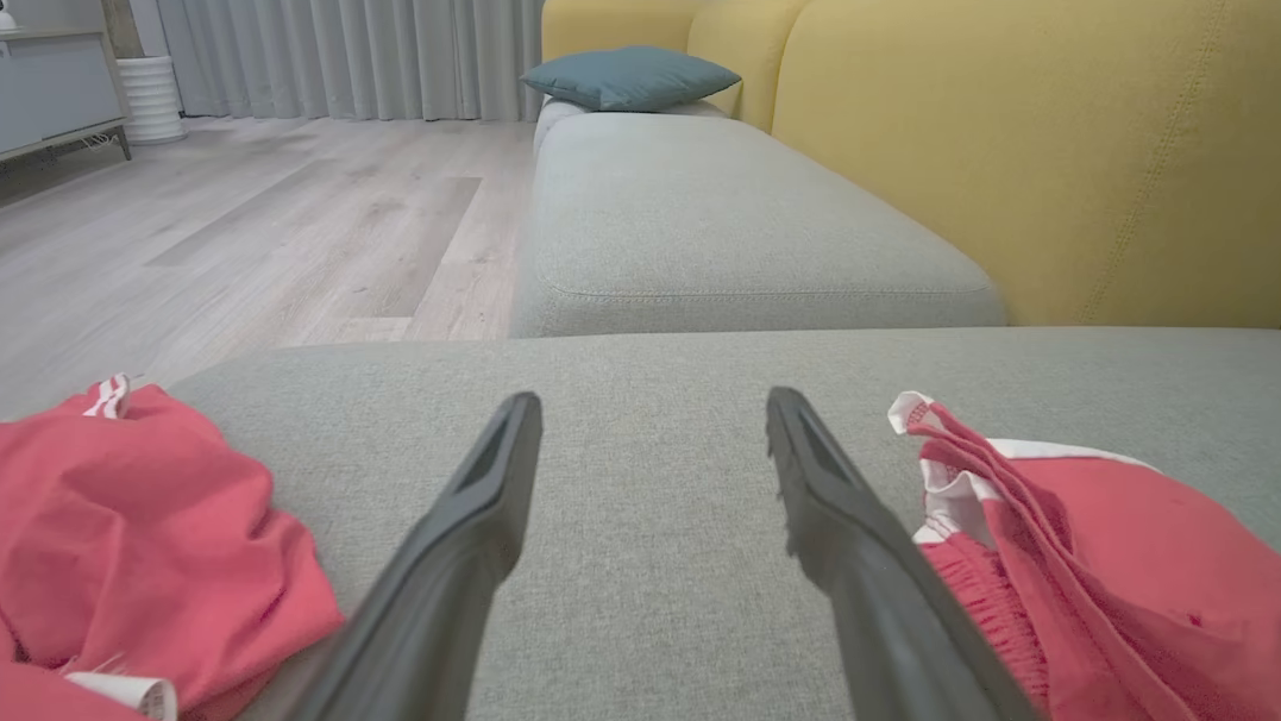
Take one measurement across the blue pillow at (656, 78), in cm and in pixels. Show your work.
Real span: about 64.9 cm
Edges: (522, 78), (740, 78)
Span in pixels = 740 - 522 = 218 px
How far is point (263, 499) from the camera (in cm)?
23.1
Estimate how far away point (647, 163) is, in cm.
93.9
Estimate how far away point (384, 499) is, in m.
0.27
